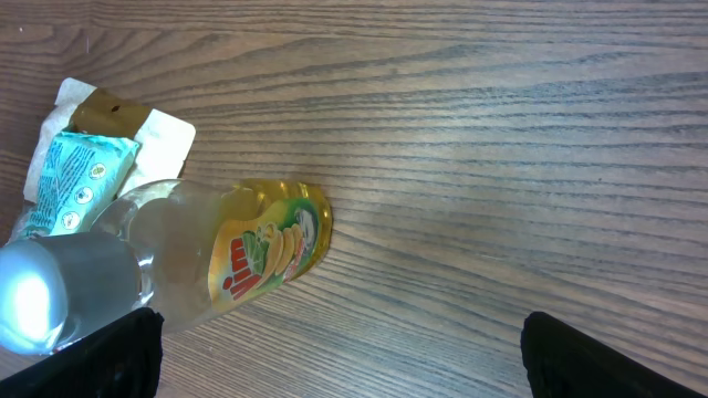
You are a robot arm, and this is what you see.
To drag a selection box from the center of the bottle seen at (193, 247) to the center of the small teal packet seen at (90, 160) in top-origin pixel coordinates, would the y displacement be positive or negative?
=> negative
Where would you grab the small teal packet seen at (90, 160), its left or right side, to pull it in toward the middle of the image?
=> right
